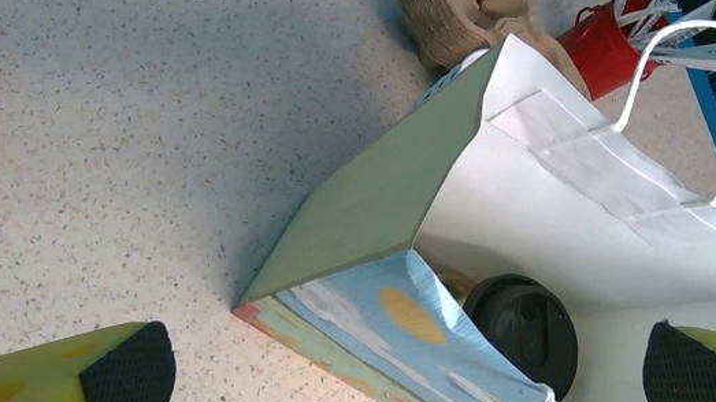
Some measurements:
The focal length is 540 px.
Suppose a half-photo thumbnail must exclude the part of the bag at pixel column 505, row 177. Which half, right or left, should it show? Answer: left
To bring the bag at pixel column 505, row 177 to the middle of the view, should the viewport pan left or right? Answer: right
